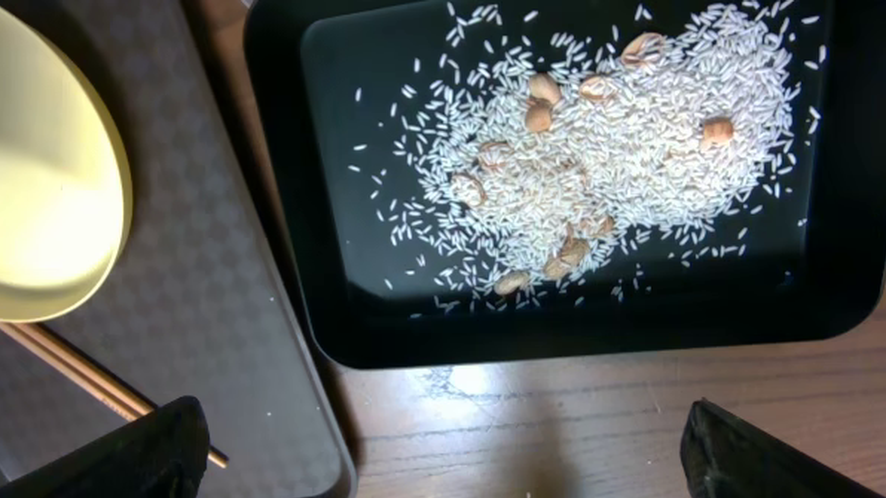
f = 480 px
How far is the yellow plate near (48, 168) beyond where the jaws currently end, along the gripper axis? Answer in a sentence.
The fingertips would draw even with the yellow plate after a forward move of 0.204 m.

How much more forward travel do the fingers need to be level with the black tray near (794, 292)? Answer in a sentence.
The forward distance from the fingertips along the tool axis to the black tray near (794, 292) is 0.156 m.

Horizontally speaking, is the yellow plate right of the tool tip?
No

State whether the black tray near (794, 292) appears left or right of the gripper. Answer in a sentence.
With respect to the fingers, the black tray near (794, 292) is located on the right.

How far do you have to raise or lower the gripper, in its own frame, to point straight at the yellow plate? Answer in a sentence.
In tool coordinates, the vertical delta from the gripper's pointing axis to the yellow plate is 0.007 m up.

